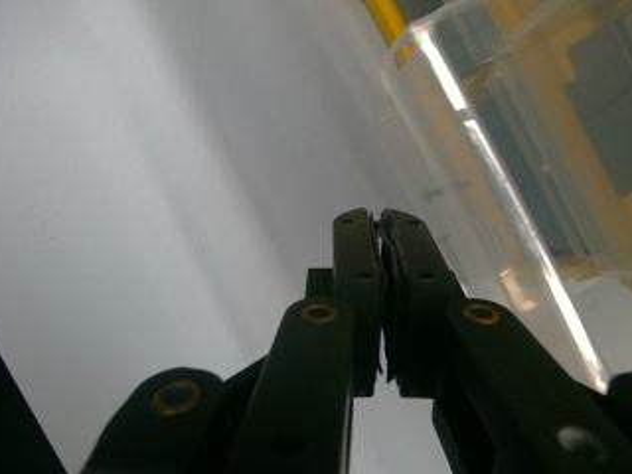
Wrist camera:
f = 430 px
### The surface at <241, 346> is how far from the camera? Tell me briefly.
Roughly 29 cm from the viewpoint.

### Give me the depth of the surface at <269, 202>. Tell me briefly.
Estimated at 30 cm.

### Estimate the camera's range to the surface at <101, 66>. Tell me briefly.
Estimated at 29 cm.

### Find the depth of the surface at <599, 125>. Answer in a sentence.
The camera is 20 cm from the surface at <599, 125>.

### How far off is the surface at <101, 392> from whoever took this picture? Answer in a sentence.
The camera is 28 cm from the surface at <101, 392>.

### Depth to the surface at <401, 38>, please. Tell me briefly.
About 28 cm from the camera.

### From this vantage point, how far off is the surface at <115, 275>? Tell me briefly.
28 cm from the camera.

